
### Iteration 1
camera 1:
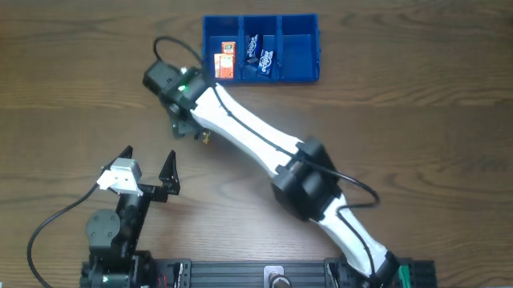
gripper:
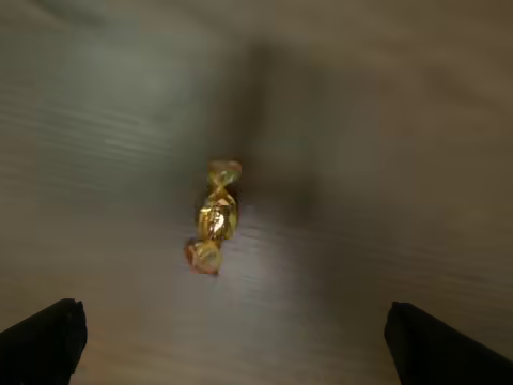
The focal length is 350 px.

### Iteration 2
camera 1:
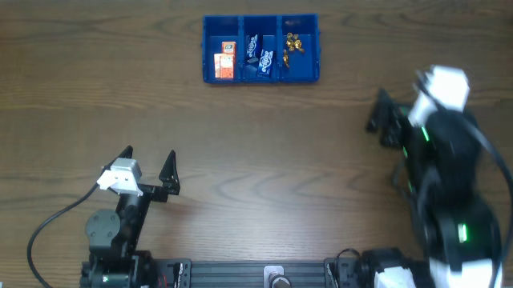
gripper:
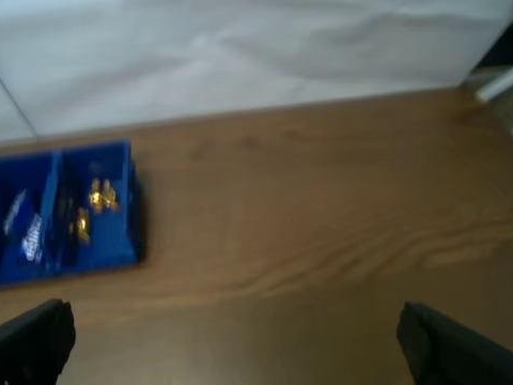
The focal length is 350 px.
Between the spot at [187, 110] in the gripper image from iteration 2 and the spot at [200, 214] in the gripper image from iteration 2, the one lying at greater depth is the spot at [187, 110] in the gripper image from iteration 2.
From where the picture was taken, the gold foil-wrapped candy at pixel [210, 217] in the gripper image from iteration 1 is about 16.9 centimeters away.
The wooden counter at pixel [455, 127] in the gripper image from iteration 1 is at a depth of 18.0 centimeters.
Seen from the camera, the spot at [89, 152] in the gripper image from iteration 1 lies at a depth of 17.0 centimeters.
